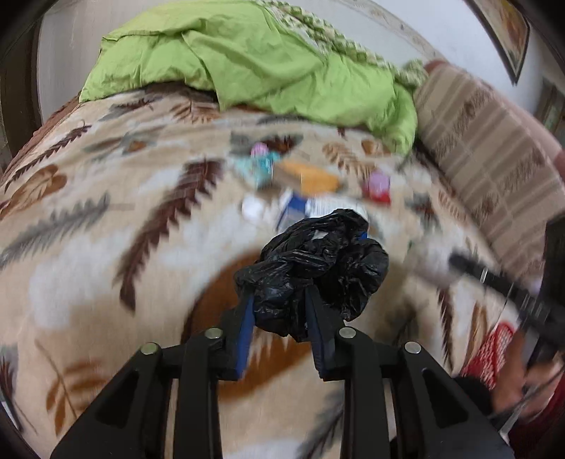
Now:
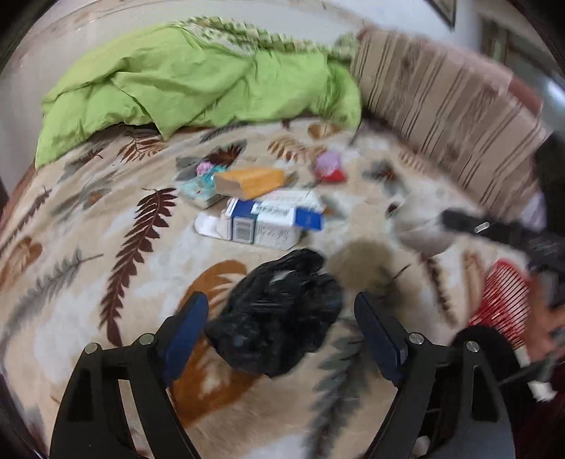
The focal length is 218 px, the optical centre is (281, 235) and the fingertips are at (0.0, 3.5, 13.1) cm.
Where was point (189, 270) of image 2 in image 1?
[227, 251]
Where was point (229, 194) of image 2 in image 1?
[284, 185]
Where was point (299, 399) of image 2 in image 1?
[307, 406]
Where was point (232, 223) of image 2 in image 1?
[282, 216]
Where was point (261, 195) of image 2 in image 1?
[314, 195]
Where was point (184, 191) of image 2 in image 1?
[235, 168]
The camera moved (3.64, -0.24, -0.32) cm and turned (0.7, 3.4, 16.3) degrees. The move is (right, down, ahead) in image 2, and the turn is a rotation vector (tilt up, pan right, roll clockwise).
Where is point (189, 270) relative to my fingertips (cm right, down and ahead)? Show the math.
Match in image 1: (227, 251)
Lens distortion: too large to triangulate
Estimated depth ≈ 20.8 cm
Right of the camera ≈ -9.5 cm
Down from the camera ≈ 3.6 cm
Offset = (right, down, depth) - fingertips = (-9.5, 3.6, 20.8) - (0.0, 3.5, 13.1) = (-9.5, 0.1, 7.7) cm
Would closing now pinch that exact spot? no
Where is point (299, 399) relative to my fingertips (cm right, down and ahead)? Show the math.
Match in image 1: (307, 406)
Lens distortion: too large to triangulate
Estimated depth ≈ 13.5 cm
Right of the camera ≈ 1.4 cm
Down from the camera ≈ 13.0 cm
Offset = (right, down, depth) - fingertips = (1.4, 13.0, 13.5) - (0.0, 3.5, 13.1) = (1.4, 9.5, 0.4) cm
Would closing now pinch that exact spot? no
